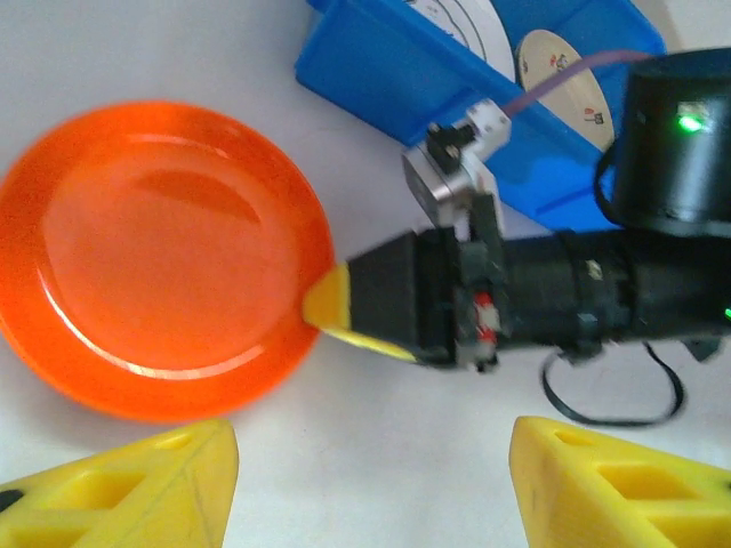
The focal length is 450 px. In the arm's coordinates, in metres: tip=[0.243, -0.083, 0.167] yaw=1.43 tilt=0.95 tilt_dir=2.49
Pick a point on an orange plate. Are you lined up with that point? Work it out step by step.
Orange plate: pixel (161, 257)
Where the gripper would land if lowered straight down: (191, 436)
Error right in the image ≈ -0.026 m
Error up in the image ≈ 0.084 m
Image right, in the arm's axes = (cos(yaw), sin(yaw)) = (cos(1.43), sin(1.43)) = (0.140, 0.990)
Image up, in the arm's axes = (-sin(yaw), cos(yaw)) = (-0.990, 0.140)
Move = error right · image right + error up · image up = -0.026 · (0.140, 0.990) + 0.084 · (-0.990, 0.140) = (-0.087, -0.014) m
Target = tip + move = (0.243, -0.083) + (-0.087, -0.014) = (0.156, -0.097) m
Distance to move = √((-0.087)² + (-0.014)²) = 0.088 m
Lined up (within 0.02 m)? 0.088 ≥ 0.02, so no
